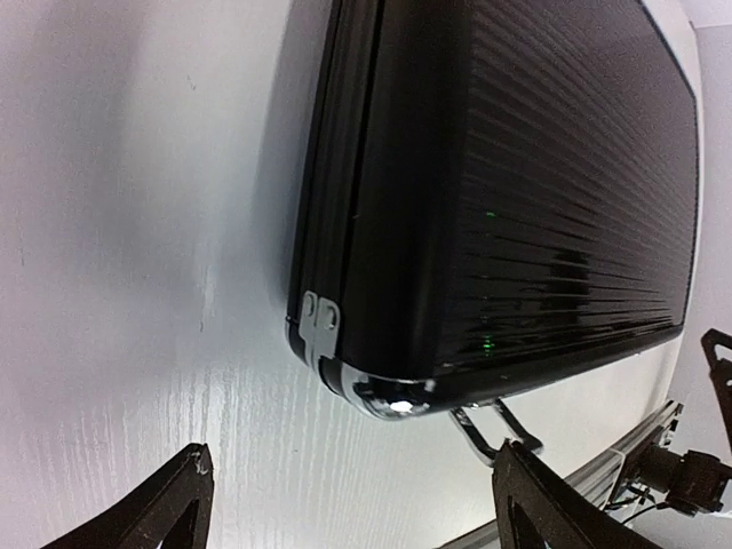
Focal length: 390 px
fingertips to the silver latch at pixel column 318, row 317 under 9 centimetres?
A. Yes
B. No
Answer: A
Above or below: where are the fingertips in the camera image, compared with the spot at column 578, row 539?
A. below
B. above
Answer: B
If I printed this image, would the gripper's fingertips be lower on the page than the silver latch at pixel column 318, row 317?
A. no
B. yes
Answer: B
